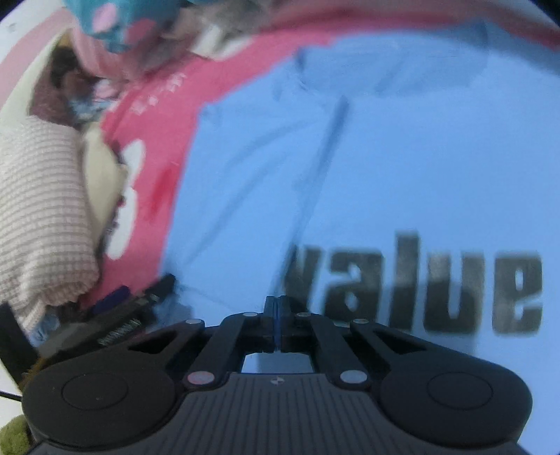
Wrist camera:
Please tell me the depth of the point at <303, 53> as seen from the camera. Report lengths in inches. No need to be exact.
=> 8 inches
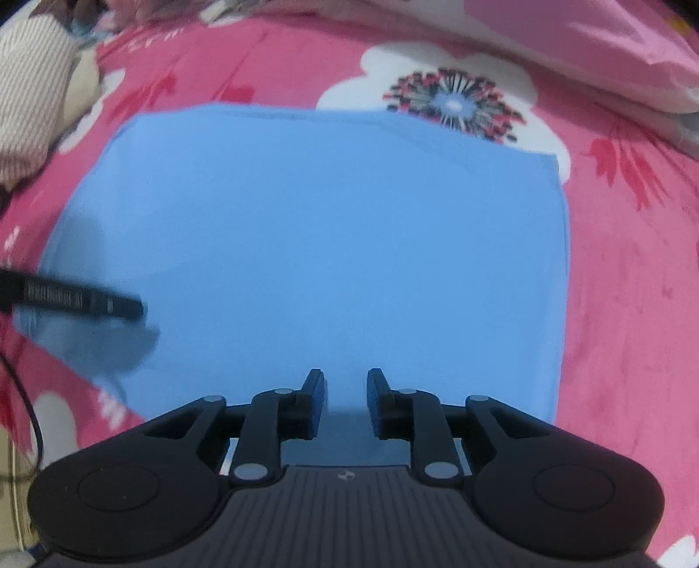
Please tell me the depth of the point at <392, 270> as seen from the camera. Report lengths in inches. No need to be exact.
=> 8 inches
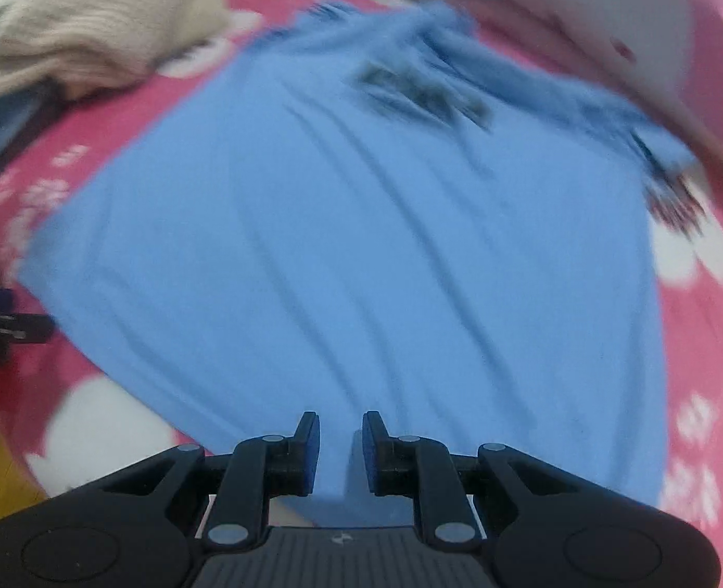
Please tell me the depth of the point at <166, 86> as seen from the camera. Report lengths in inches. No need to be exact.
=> 13 inches
